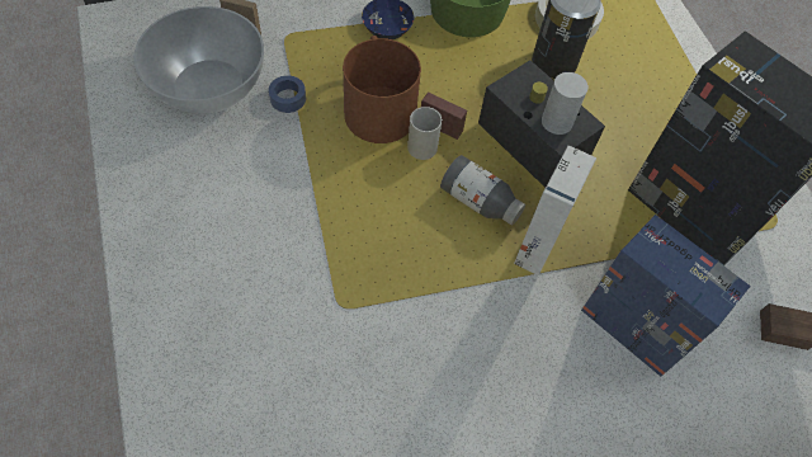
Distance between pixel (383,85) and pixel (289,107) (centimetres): 13 cm
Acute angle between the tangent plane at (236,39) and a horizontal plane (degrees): 60°
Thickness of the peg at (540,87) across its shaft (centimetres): 2 cm
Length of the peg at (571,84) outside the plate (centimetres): 7 cm
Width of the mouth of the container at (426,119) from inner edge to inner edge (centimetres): 4 cm
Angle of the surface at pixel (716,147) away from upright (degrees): 0°
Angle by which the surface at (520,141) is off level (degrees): 90°
